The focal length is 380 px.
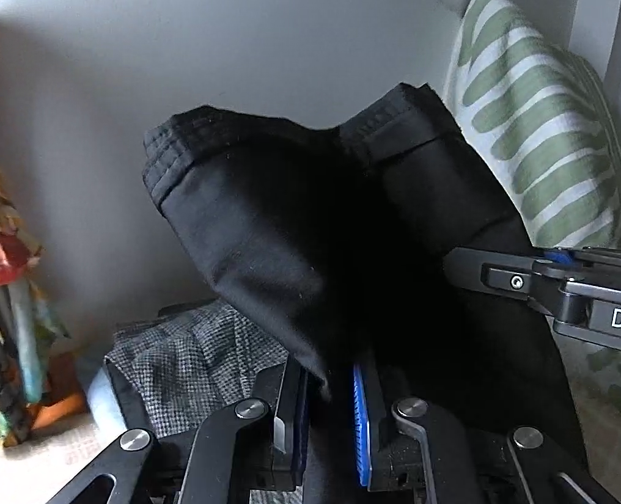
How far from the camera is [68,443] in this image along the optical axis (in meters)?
0.247

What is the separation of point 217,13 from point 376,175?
0.220 meters

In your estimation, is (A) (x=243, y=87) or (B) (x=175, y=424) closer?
(B) (x=175, y=424)

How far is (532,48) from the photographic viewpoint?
0.368 metres

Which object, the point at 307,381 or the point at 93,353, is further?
the point at 93,353

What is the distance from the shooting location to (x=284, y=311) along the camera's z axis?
0.101 metres

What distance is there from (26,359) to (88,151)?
17.1cm

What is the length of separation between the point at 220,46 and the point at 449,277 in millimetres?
259

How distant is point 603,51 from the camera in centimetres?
66.1

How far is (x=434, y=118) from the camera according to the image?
5.35 inches

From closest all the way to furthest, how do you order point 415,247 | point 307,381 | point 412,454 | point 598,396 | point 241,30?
point 412,454 → point 307,381 → point 415,247 → point 241,30 → point 598,396

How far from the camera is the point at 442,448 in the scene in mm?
62

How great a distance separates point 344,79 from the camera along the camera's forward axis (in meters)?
0.371

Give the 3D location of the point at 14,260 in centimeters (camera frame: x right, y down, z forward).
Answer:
(-19.9, 0.8, 19.6)

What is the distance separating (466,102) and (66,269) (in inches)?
19.36

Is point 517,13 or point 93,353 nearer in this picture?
point 93,353

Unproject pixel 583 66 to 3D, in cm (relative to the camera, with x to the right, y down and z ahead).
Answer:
(59.0, -40.3, 58.8)

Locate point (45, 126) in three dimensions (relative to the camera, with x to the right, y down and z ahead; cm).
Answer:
(-20.2, -9.1, 22.2)

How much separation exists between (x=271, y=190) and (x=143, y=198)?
23.7 centimetres

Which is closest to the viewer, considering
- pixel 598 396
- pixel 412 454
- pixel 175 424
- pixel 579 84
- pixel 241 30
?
pixel 412 454

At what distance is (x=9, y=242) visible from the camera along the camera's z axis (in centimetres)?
19.2

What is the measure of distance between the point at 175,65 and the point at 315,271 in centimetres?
24.6

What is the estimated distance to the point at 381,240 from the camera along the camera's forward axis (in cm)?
15.7
